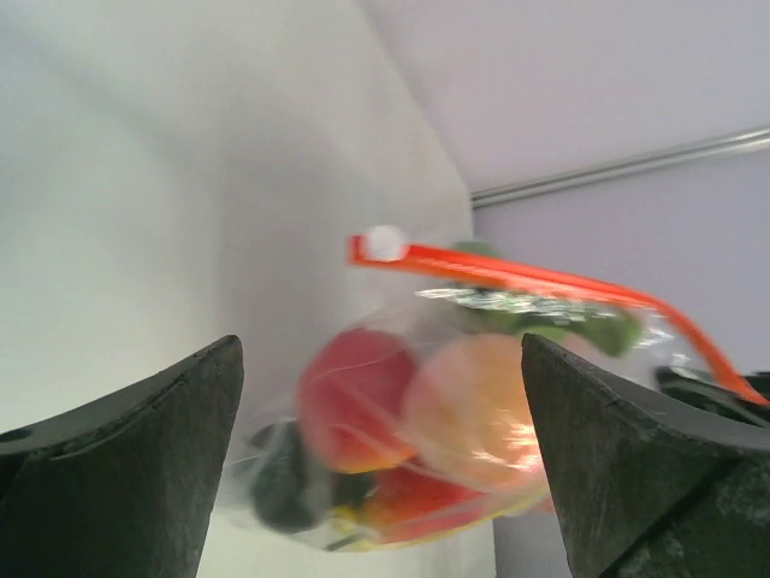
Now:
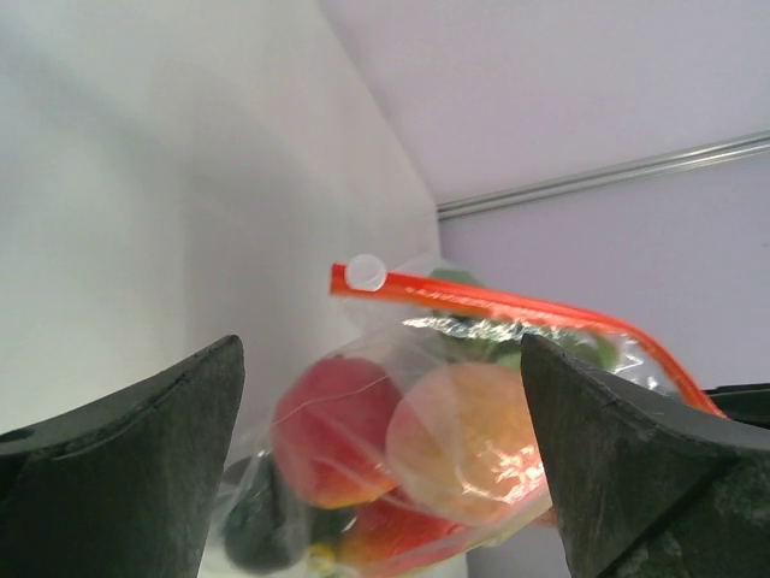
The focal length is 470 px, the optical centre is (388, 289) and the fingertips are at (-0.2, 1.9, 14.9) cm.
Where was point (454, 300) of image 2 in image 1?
[472, 272]
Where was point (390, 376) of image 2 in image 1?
[409, 347]
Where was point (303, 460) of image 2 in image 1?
[325, 427]
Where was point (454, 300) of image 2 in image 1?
[472, 272]
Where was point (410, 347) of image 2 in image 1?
[430, 318]
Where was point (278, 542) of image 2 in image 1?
[302, 503]
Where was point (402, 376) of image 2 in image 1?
[421, 346]
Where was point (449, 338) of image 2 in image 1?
[468, 310]
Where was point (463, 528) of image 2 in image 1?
[479, 494]
